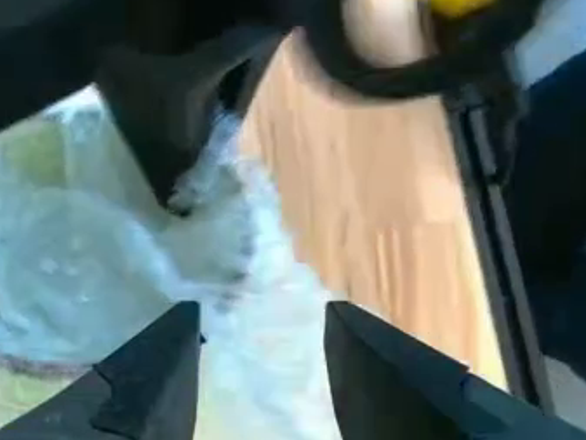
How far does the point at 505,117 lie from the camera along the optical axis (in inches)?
11.09

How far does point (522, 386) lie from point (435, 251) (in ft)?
0.242

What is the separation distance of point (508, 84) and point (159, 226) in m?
0.182

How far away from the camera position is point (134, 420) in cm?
6.0

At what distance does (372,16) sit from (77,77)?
240 millimetres

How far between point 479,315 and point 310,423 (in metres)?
0.097

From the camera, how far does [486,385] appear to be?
2.90 inches

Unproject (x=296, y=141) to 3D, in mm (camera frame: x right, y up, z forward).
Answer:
(1, 38, 281)

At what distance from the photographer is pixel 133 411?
2.46 inches

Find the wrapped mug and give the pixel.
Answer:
(61, 270)

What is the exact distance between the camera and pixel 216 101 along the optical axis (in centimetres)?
16.6

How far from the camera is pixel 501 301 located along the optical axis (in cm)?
28.4

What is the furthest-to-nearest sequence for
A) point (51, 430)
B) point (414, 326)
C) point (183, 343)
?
point (414, 326)
point (183, 343)
point (51, 430)

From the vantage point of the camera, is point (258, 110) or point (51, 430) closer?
point (51, 430)

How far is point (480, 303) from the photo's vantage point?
0.281 metres

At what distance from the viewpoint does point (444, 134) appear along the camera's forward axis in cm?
29.8

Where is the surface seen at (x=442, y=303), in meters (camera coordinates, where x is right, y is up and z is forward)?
(0.069, -0.039, 0.276)

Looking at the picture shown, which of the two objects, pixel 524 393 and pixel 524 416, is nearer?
pixel 524 416
